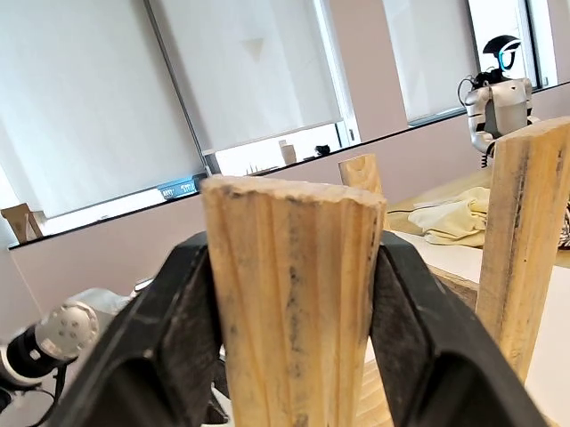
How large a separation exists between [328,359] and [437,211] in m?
0.58

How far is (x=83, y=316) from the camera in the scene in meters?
0.30

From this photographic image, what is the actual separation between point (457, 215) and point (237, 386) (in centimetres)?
55.5

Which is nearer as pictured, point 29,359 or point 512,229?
point 512,229

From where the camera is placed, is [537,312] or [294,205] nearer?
[294,205]

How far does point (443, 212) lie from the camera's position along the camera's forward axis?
54.3 centimetres

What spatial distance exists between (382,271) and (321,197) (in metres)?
0.03

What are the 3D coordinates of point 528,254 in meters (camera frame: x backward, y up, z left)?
(-0.119, -0.014, -0.105)

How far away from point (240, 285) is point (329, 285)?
0.074 feet

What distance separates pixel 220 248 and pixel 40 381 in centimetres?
43.7

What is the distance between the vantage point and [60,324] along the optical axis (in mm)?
303

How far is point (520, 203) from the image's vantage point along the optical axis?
0.11 meters

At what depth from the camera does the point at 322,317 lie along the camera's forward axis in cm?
7.0

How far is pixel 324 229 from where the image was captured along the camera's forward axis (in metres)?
0.06

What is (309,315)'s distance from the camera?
69 millimetres

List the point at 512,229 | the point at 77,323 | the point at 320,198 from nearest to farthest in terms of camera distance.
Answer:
the point at 320,198
the point at 512,229
the point at 77,323

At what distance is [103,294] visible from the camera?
33.6 cm

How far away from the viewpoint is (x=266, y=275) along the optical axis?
0.217ft

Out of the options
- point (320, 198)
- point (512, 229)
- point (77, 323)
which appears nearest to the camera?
point (320, 198)

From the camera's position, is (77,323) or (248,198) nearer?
(248,198)

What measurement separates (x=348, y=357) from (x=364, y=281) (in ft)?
0.08

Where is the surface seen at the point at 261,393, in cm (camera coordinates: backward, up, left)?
(-7.8, -4.9, 0.8)

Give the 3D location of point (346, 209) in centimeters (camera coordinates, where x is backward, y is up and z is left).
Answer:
(-6.2, 0.3, -1.3)
